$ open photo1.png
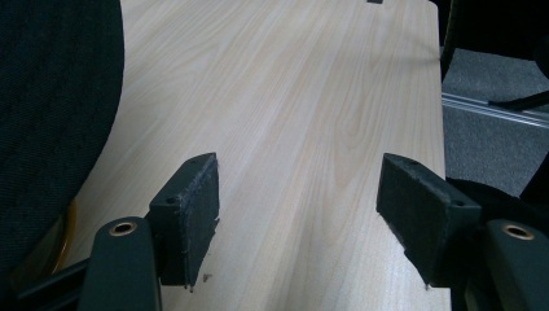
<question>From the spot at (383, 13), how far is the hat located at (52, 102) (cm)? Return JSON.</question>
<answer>{"answer_cm": 39.4}</answer>
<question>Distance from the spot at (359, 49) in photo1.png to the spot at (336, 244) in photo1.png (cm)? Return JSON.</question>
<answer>{"answer_cm": 22.9}</answer>
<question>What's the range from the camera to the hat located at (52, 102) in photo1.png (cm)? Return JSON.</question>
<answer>{"answer_cm": 9.2}</answer>
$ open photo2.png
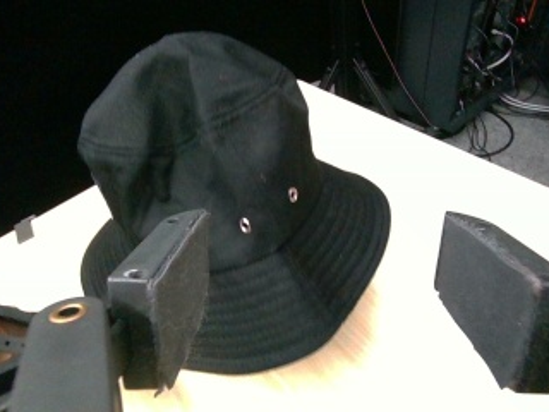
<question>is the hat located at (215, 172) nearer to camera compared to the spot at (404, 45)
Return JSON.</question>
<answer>{"answer": true}</answer>
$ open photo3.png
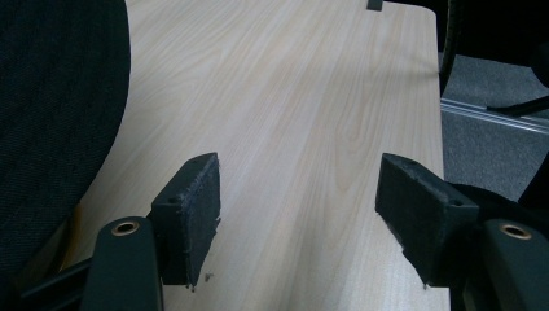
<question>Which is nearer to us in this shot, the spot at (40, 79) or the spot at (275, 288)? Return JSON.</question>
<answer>{"answer": "spot at (40, 79)"}</answer>
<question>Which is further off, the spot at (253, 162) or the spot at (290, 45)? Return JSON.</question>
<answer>{"answer": "spot at (290, 45)"}</answer>
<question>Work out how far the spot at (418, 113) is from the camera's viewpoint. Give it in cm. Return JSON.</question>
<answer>{"answer_cm": 25.4}</answer>
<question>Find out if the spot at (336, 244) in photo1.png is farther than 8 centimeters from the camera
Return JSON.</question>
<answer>{"answer": true}</answer>
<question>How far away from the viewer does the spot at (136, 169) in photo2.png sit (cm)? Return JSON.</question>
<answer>{"answer_cm": 22.8}</answer>
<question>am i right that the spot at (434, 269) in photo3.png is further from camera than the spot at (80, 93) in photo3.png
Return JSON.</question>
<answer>{"answer": false}</answer>
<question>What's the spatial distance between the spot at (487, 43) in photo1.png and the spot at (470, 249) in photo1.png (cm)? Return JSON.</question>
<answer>{"answer_cm": 155.6}</answer>
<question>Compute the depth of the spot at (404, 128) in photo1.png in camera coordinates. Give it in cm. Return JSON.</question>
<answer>{"answer_cm": 23.3}</answer>
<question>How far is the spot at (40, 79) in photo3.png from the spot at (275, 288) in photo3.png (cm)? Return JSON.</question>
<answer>{"answer_cm": 14.1}</answer>
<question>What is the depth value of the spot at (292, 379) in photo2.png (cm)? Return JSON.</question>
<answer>{"answer_cm": 33.2}</answer>
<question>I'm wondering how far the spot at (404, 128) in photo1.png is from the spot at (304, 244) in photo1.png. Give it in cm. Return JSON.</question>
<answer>{"answer_cm": 13.3}</answer>
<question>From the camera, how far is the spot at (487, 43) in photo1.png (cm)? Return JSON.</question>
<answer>{"answer_cm": 123.2}</answer>
